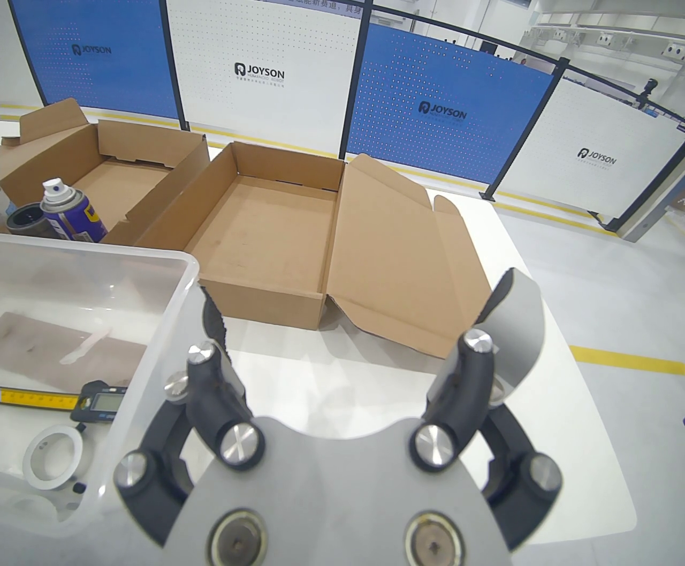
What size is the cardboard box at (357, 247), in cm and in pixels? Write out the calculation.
Physical size ≈ 48.2 cm
Edges: (164, 210), (482, 271)
Size in the image = √((482 − 164)² + (271 − 210)²) = 324 px
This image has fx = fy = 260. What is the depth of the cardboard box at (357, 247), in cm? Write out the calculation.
Depth = focal length × physical size / size in the image = 260 × 48.2 / 324 = 38.7 cm
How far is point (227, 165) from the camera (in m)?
0.461
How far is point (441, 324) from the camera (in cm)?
32.0
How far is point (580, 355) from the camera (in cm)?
130.3
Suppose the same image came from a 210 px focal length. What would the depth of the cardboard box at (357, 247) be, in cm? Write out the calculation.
Depth = focal length × physical size / size in the image = 210 × 48.2 / 324 = 31.2 cm
